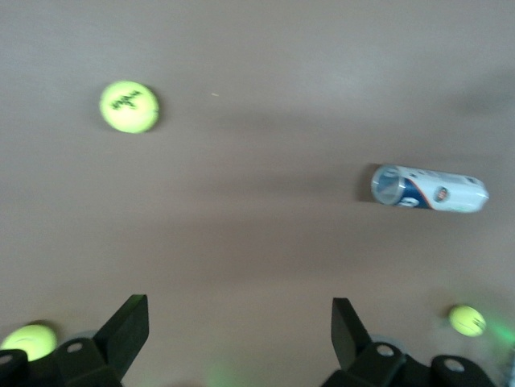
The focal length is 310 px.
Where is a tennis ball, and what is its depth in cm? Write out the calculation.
Position in the image: (129, 106)
Opposite edges: (100, 106), (158, 106)
Span in pixels = 158 − 100 = 58 px
Actual span ≈ 7.3 cm
Depth = focal length × actual span ÷ span in pixels = 310 × 7.3 ÷ 58 = 39.0 cm
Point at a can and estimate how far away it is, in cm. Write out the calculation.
Position in the image: (399, 185)
Opposite edges: (372, 183), (489, 196)
Span in pixels = √((489 − 372)² + (196 − 183)²) = 118 px
Actual span ≈ 22.4 cm
Depth = focal length × actual span ÷ span in pixels = 310 × 22.4 ÷ 118 = 58.8 cm
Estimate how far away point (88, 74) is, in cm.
43.0
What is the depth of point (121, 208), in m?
0.498
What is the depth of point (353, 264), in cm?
65.1
